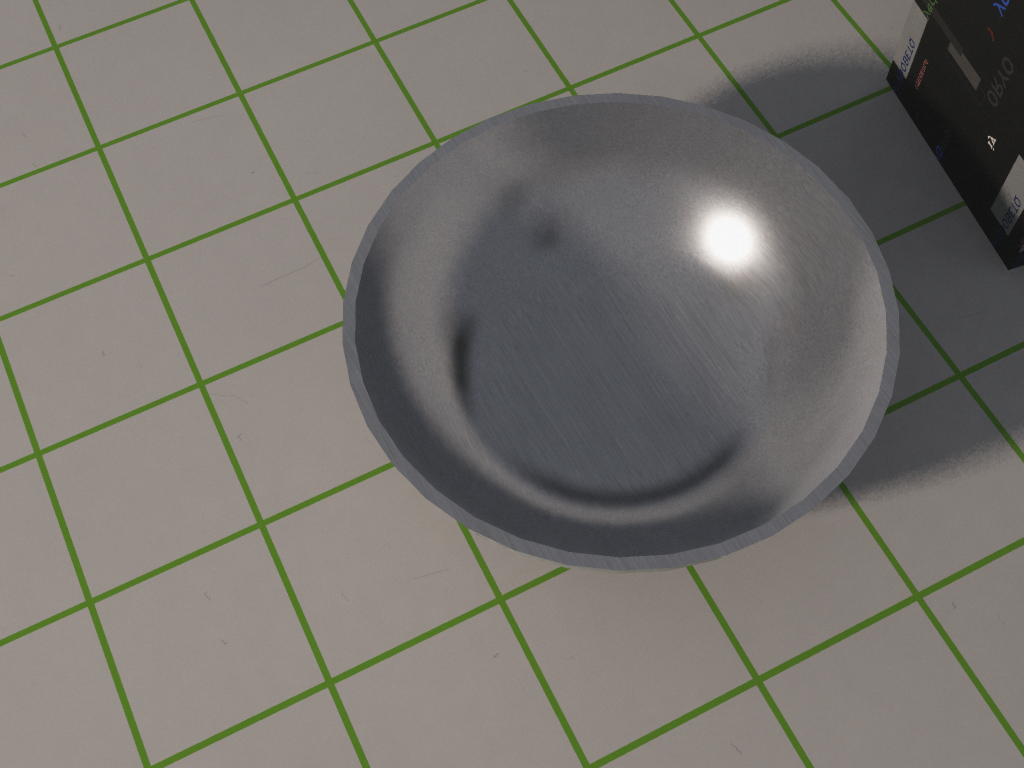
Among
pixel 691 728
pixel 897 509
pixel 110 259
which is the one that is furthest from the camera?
pixel 110 259

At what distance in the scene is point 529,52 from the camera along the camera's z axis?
0.393 metres

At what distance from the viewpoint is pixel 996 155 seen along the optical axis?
13.29 inches

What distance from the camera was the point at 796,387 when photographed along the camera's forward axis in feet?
1.045

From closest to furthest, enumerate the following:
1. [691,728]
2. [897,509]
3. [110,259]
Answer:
[691,728]
[897,509]
[110,259]

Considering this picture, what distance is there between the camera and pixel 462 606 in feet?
1.012

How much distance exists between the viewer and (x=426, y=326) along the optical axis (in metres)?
0.327

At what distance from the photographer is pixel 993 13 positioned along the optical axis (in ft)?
1.048

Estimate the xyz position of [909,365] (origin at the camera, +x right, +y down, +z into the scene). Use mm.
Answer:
(107, -5, 337)

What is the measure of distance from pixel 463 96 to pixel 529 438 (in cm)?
12.1

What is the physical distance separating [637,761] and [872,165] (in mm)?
188

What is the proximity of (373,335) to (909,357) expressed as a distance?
14.5 centimetres

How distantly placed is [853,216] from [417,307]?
0.112m

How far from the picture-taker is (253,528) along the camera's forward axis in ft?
1.048

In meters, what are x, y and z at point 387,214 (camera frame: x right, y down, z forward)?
(-0.031, -0.042, 0.312)

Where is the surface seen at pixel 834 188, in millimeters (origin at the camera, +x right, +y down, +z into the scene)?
(80, -49, 312)

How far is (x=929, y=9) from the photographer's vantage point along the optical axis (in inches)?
13.68

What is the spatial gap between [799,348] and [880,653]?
0.257ft

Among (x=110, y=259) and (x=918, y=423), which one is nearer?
(x=918, y=423)

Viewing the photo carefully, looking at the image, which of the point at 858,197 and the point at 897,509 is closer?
the point at 897,509

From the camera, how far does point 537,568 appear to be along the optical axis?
312mm

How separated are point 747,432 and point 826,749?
8.0 centimetres

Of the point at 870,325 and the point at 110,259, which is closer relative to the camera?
the point at 870,325
